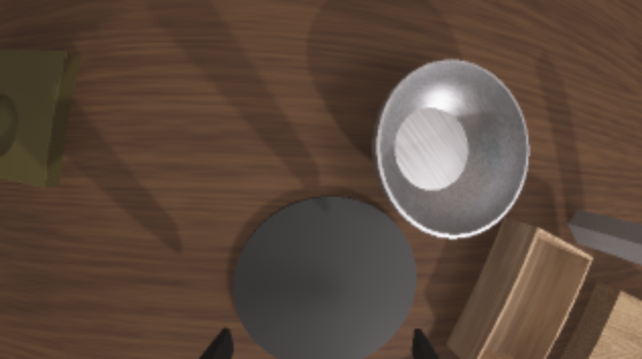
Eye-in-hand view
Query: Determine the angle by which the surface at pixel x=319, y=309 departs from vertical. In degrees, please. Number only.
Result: 90
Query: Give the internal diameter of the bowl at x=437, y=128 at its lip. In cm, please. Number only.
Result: 8.1
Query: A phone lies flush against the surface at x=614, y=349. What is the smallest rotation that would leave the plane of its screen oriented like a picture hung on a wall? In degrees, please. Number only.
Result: 90
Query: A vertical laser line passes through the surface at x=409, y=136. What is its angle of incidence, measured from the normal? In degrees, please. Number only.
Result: 1
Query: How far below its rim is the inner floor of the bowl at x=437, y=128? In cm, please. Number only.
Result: 3.1
